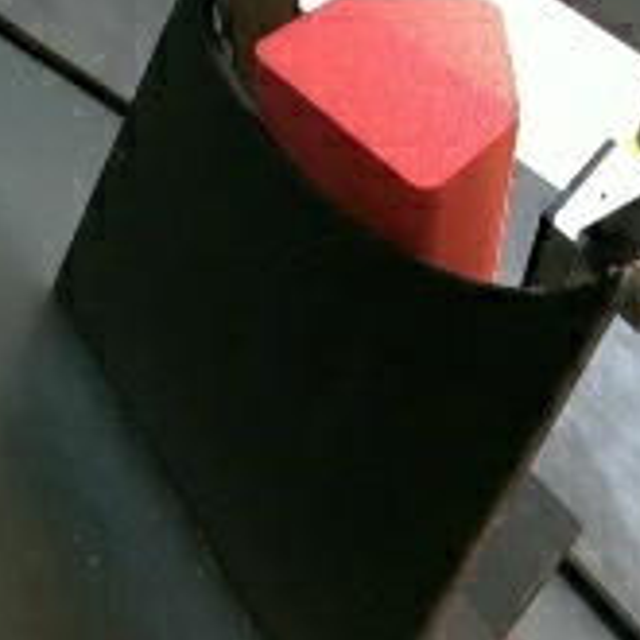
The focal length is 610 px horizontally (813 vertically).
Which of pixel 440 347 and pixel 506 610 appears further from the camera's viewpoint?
pixel 506 610

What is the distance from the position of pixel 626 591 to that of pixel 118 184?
0.861 feet

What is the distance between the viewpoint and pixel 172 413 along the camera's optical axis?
0.443 feet

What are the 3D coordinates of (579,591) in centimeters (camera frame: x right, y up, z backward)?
(12.7, -10.0, -29.0)

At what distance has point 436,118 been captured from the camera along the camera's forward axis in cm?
11.6

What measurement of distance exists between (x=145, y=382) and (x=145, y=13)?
0.376m

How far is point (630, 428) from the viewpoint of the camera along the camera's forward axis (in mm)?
332

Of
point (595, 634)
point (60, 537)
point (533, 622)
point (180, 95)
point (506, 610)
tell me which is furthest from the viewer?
point (595, 634)

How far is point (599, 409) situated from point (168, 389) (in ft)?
0.925

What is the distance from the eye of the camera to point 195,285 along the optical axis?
136 mm

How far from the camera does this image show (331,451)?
0.111m

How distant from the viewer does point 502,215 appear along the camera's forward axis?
0.127 m

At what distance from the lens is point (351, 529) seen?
0.107 meters

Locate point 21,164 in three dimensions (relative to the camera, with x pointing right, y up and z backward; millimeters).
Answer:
(-107, 42, -222)

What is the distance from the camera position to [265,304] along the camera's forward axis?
0.407ft

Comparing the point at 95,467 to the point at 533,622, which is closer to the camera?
the point at 95,467

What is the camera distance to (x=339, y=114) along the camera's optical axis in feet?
0.389

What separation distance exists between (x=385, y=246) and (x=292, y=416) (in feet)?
0.099

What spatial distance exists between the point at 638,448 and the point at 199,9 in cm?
29.2

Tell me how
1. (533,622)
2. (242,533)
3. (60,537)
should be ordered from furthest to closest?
1. (533,622)
2. (242,533)
3. (60,537)

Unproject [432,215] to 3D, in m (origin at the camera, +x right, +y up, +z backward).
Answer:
(0.020, 0.014, -0.109)

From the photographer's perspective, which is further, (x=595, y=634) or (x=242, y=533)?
(x=595, y=634)

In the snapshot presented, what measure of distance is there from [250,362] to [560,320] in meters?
0.061
